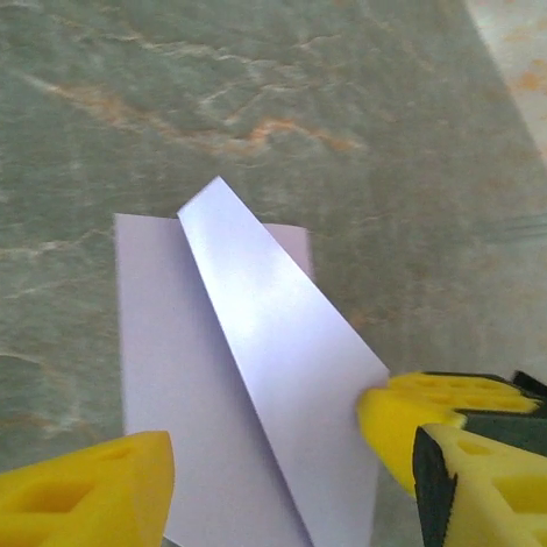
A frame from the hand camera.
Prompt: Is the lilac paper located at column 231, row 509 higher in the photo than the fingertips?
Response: No.

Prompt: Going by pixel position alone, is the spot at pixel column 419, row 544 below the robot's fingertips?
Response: Yes.

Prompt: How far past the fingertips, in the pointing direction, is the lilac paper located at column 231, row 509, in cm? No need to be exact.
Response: ~5 cm.

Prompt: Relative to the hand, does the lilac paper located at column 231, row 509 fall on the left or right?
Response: Left.

